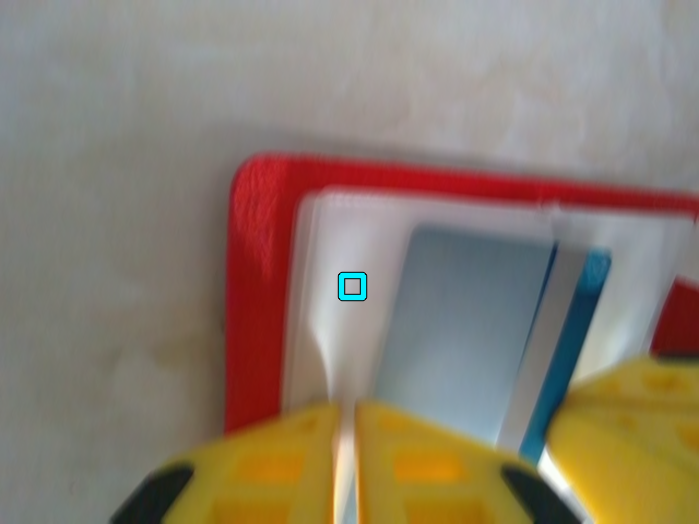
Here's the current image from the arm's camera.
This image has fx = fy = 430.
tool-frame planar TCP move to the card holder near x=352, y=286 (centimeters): 0.1 to the right / 3.2 up
